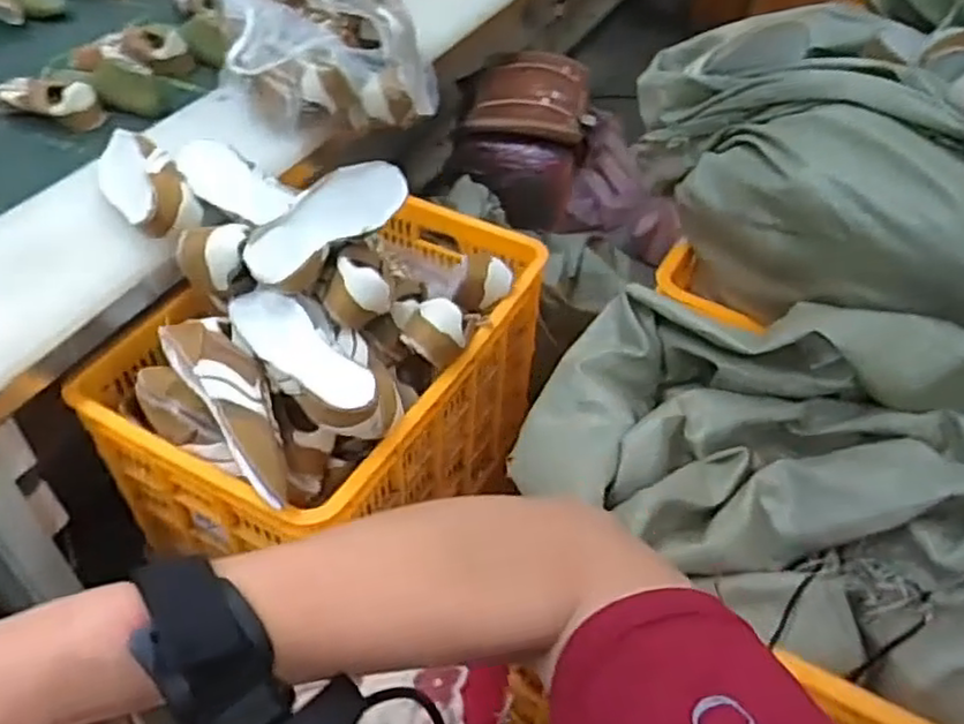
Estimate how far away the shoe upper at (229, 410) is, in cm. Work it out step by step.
Edges: (170, 325), (288, 505)
Actual size ~ 23.6 cm
Size in the image = sqrt((288 - 170)**2 + (505 - 325)**2) = 215 px
Focal length ~ 770 px
Depth = focal length * actual size / size in the image = 770 * 23.6 / 215 = 84.5 cm
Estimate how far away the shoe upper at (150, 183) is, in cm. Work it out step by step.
Edges: (114, 130), (179, 232)
Actual size ~ 16.2 cm
Size in the image = sqrt((179 - 114)**2 + (232 - 130)**2) = 121 px
Depth = focal length * actual size / size in the image = 770 * 16.2 / 121 = 103.1 cm
